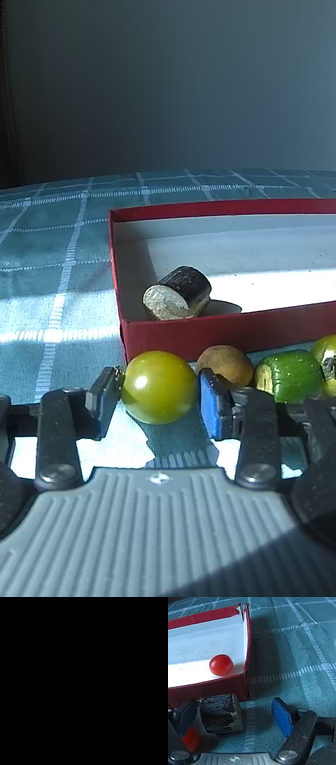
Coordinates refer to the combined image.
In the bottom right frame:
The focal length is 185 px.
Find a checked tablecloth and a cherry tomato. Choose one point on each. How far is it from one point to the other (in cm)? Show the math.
Checked tablecloth: pixel (334, 646), depth ≈ 22.0 cm
Cherry tomato: pixel (221, 665), depth ≈ 21.2 cm
Offset across the image ≈ 15.1 cm
Depth offset = 22.0 - 21.2 = 0.8 cm
Total distance = √(offset across the image² + depth offset²) = √(15.1² + 0.8²) = 15.1 cm
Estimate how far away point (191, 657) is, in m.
0.277
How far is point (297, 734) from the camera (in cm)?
7.0
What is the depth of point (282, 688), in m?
0.186
